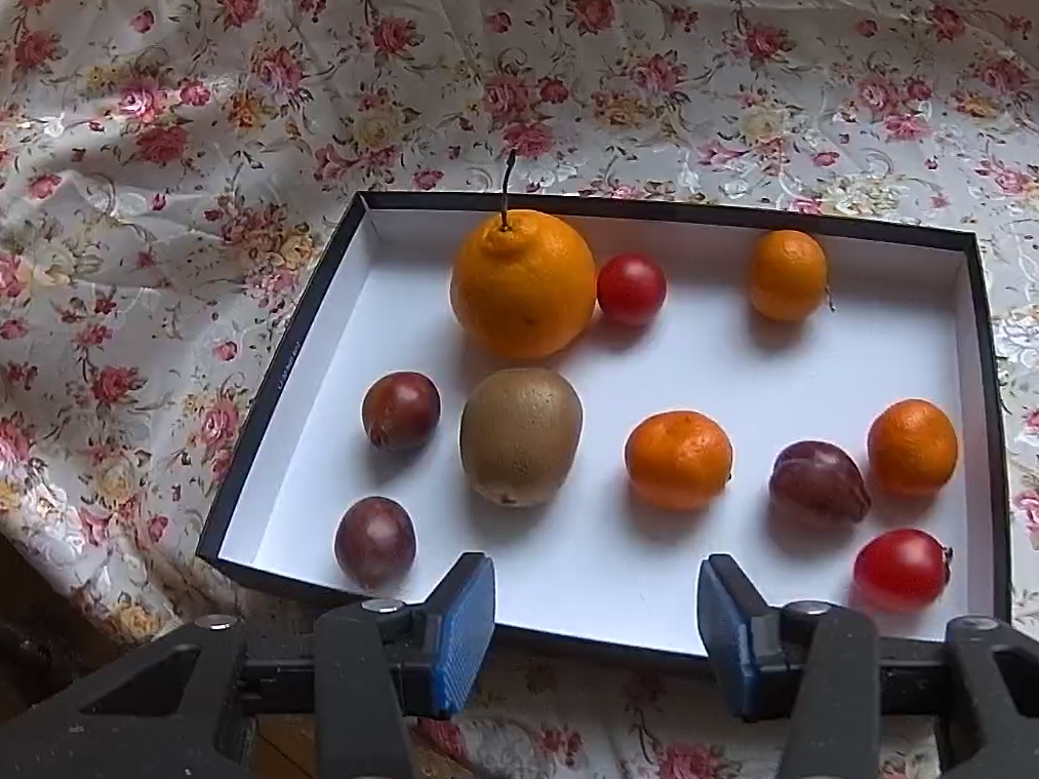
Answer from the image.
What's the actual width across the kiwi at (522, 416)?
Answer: 4.9 centimetres
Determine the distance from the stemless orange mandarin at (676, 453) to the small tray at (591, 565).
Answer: 6.0 centimetres
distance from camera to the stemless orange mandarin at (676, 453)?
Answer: 30.1 centimetres
